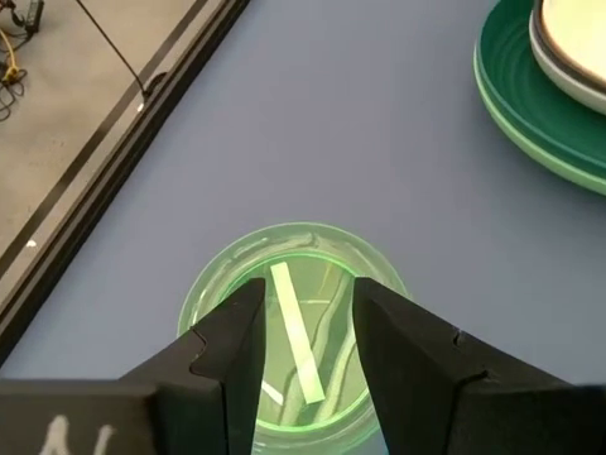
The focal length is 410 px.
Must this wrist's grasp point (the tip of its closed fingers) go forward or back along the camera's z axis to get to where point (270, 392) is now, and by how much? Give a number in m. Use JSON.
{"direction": "forward", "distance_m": 0.151}

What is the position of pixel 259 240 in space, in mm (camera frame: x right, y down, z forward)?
(-35, 10, 318)

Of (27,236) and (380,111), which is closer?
(380,111)

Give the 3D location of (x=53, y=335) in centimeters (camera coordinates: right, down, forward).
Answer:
(-19.6, 8.5, 30.5)

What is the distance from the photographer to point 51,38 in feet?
7.27

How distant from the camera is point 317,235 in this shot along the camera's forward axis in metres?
0.31

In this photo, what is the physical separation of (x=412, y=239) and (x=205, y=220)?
0.17 metres

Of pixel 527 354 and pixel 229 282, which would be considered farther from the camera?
pixel 229 282

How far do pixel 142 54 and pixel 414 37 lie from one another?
6.301ft

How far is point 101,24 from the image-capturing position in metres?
2.17

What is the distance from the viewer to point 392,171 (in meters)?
0.33

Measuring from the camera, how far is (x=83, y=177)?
1625 mm

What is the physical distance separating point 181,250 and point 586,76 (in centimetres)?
30.9

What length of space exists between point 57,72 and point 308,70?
85.91 inches

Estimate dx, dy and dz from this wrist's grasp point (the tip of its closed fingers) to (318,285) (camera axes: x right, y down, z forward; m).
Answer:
(0.009, 0.021, 0.183)

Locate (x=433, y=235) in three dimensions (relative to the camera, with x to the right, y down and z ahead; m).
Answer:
(0.092, 0.006, 0.298)

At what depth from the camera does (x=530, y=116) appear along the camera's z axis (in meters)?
0.31

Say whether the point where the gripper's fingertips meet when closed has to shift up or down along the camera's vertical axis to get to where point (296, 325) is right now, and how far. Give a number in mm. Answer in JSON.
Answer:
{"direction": "down", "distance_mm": 47}

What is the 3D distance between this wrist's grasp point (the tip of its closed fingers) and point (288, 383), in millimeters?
172

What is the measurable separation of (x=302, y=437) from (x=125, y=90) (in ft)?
6.47

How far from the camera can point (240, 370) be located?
0.221ft

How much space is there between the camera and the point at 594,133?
0.954 feet

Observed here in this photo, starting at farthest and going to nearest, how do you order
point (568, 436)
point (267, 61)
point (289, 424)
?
point (267, 61) → point (289, 424) → point (568, 436)

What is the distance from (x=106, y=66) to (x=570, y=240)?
7.279 ft

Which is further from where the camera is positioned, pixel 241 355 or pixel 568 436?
pixel 241 355

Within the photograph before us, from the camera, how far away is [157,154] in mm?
385

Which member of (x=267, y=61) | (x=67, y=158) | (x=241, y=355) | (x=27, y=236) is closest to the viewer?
(x=241, y=355)
